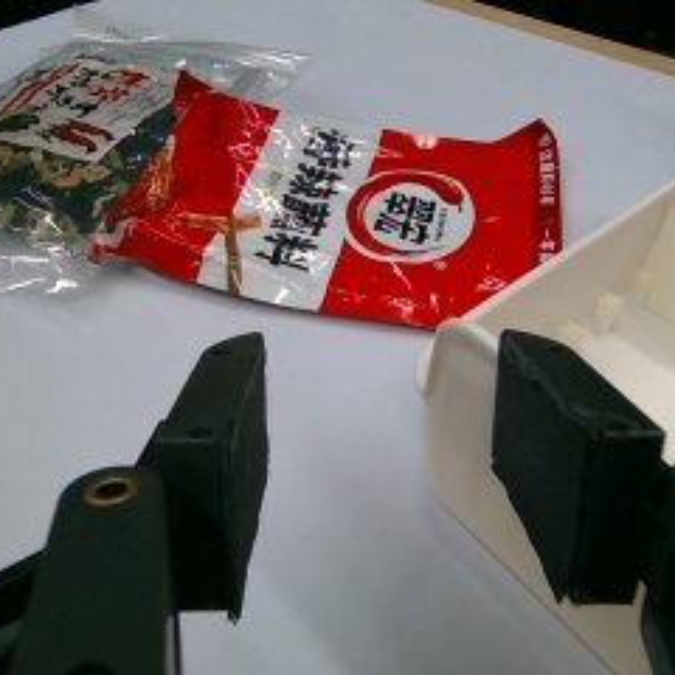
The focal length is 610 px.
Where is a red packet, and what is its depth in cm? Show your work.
Position in the image: (322, 217)
Edges: (138, 181), (559, 234)
Size in pixels = √((559 - 138)² + (234 - 181)²) = 424 px
Actual size ≈ 19.9 cm
Depth = focal length · actual size / size in pixels = 610 · 19.9 / 424 = 28.6 cm
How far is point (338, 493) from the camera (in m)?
0.208
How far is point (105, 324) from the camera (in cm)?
26.9
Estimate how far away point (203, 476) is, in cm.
7.2
